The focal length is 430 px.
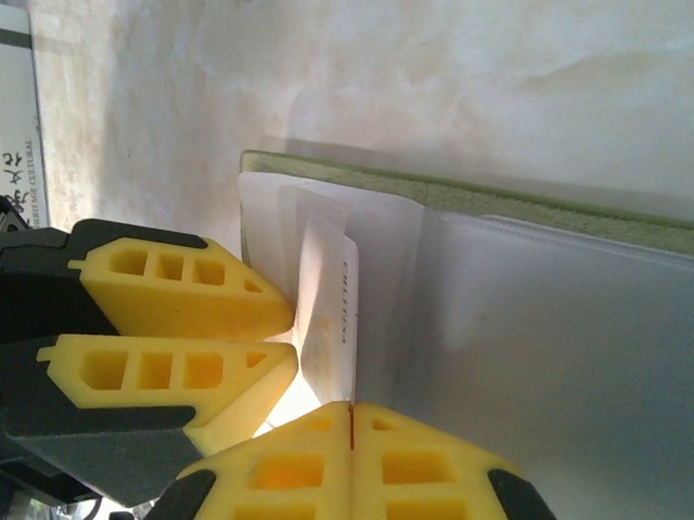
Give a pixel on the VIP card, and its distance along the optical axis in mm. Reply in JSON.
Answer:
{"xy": [345, 298], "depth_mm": 113}

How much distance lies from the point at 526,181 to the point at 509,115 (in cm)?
1.4

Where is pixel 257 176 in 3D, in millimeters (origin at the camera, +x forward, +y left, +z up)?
(144, 30, 30)

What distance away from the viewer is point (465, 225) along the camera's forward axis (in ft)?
0.31

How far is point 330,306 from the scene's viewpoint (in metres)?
0.12

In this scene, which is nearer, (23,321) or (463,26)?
(463,26)

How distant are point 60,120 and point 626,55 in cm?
41.9

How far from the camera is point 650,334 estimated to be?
0.230 ft

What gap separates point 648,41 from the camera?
0.07 metres

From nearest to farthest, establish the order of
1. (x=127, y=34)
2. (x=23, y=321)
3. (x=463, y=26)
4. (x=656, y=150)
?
(x=656, y=150)
(x=463, y=26)
(x=23, y=321)
(x=127, y=34)

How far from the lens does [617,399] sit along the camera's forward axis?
0.247 ft

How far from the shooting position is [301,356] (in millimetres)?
139

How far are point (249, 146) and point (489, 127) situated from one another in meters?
0.09

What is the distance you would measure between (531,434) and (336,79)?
0.333 feet

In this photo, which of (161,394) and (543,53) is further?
(161,394)

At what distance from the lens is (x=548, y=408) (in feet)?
0.28

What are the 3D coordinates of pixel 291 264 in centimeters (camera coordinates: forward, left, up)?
(13.9, 1.8, 0.0)

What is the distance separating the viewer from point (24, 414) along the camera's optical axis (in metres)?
0.09
